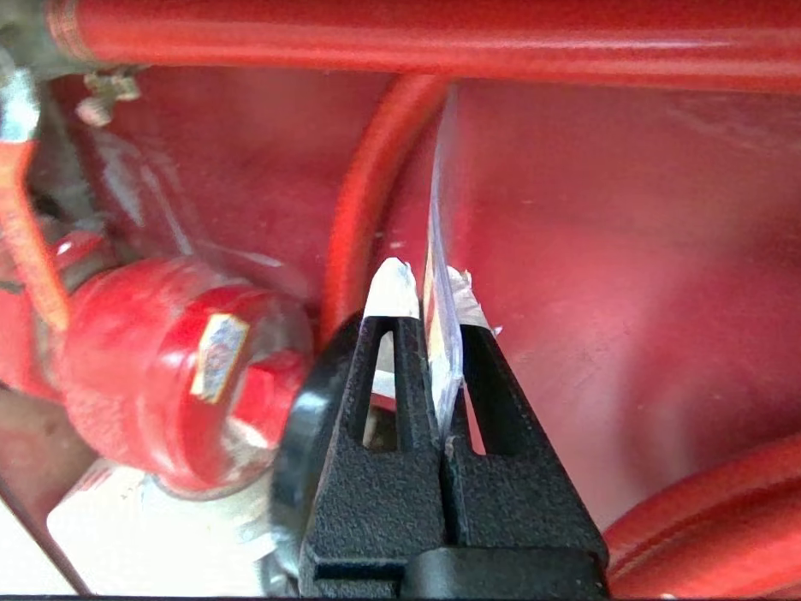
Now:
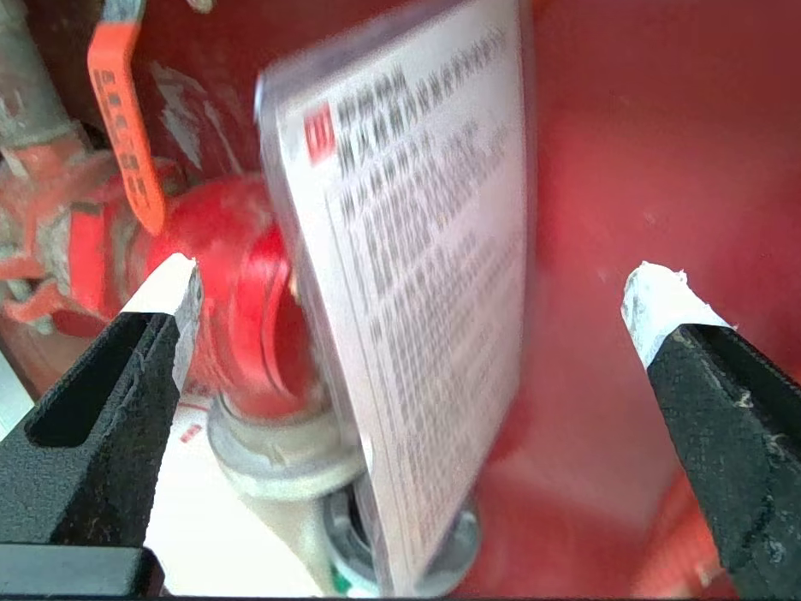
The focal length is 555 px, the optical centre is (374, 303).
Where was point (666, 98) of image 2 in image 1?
[564, 203]
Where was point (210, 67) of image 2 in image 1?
[145, 134]
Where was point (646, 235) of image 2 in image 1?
[556, 323]
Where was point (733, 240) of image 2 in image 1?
[635, 335]
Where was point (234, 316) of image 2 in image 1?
[142, 409]
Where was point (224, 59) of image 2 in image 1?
[157, 128]
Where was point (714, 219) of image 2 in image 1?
[616, 315]
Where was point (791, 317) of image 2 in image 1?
[692, 408]
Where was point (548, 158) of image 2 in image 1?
[460, 247]
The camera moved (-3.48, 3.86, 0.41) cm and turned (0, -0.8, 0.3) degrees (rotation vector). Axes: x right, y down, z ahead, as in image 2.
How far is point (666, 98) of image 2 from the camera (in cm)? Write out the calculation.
In image 1: (564, 203)
Lens distortion: small
With the camera's turn undone = (564, 203) rotated by (0, 0.8, -0.3) degrees = (572, 201)
Disparity in y = 201 − 98 = 103 px
Pixels from centre = 201 − 303 = -102 px
Depth = (focal length × move down − pixels from centre × move ahead) ÷ disparity = (555 × 3.86 − (-102) × 0.41) ÷ 103 = (2142.3 − (-41.82)) ÷ 103 = 2184.12 ÷ 103 = 21.2 cm
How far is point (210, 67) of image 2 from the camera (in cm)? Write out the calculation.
In image 1: (145, 134)
Lens distortion: small
With the camera's turn undone = (145, 134) rotated by (0, 0.8, -0.3) degrees = (153, 136)
Disparity in y = 136 − 67 = 69 px
Pixels from centre = 136 − 303 = -167 px
Depth = (focal length × move down − pixels from centre × move ahead) ÷ disparity = (555 × 3.86 − (-167) × 0.41) ÷ 69 = (2142.3 − (-68.47)) ÷ 69 = 2210.77 ÷ 69 = 32.0 cm
